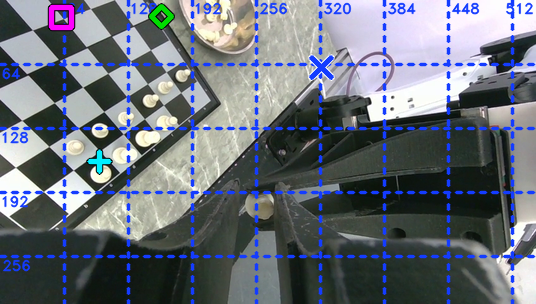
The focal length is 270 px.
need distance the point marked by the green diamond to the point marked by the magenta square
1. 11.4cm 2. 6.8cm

1

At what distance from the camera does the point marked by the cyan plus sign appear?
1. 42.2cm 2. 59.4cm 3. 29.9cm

3

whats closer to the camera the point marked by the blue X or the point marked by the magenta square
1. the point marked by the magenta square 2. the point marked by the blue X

1

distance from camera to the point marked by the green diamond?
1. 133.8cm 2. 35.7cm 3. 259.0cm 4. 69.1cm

2

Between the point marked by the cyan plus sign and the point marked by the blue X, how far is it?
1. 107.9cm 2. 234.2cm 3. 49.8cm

3

